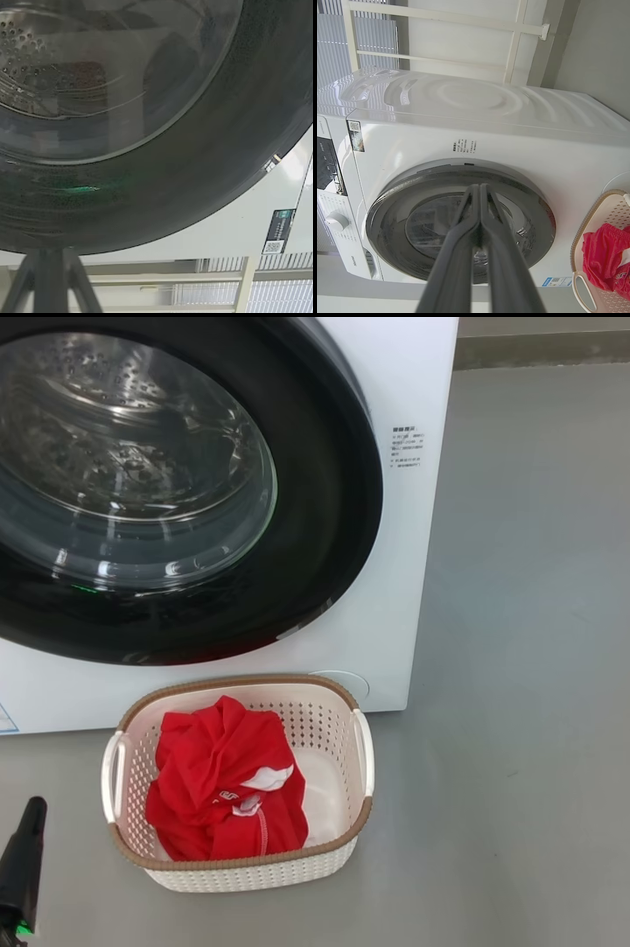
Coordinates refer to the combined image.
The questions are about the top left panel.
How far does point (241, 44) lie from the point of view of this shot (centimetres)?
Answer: 39.4 centimetres
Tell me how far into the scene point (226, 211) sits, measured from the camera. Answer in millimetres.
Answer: 493 millimetres
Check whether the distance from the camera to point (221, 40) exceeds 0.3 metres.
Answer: Yes
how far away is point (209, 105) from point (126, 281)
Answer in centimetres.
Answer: 143.1 centimetres
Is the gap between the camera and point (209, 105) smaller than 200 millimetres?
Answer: No
